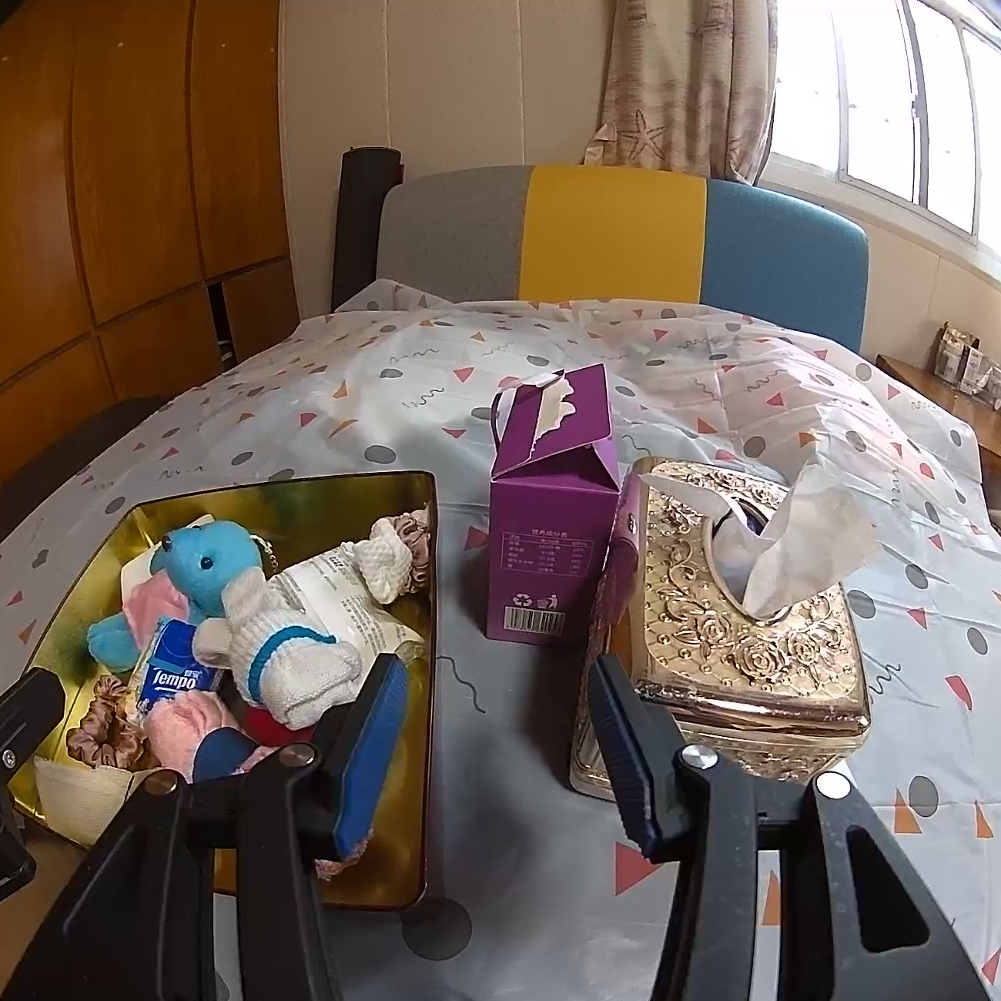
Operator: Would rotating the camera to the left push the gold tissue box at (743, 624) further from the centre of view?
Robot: yes
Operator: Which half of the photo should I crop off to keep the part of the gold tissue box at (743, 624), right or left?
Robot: left
